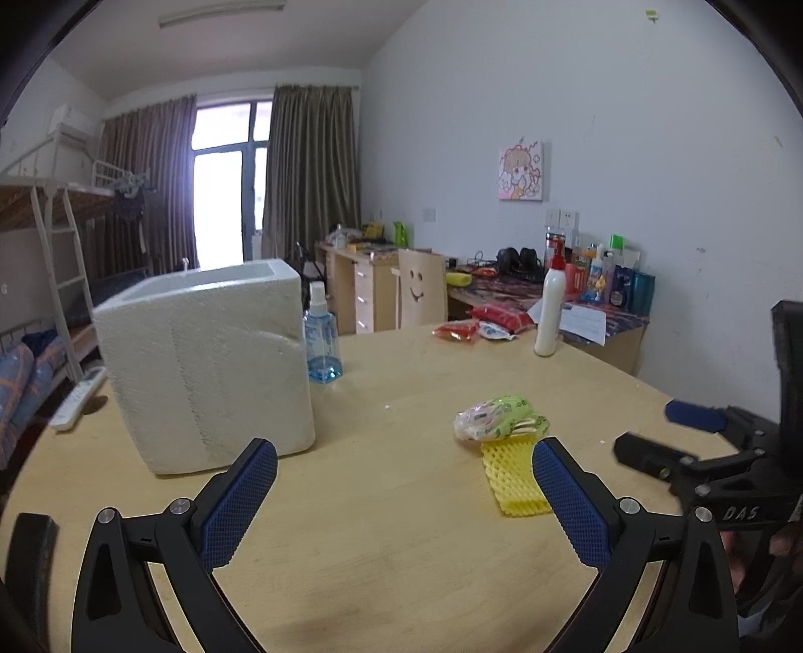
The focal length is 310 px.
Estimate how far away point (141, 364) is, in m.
0.170
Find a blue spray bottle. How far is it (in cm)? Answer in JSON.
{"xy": [321, 347], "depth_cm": 38.2}
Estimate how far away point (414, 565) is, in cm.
16.8
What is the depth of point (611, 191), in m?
0.859
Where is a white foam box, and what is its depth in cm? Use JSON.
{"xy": [206, 362], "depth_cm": 19.7}
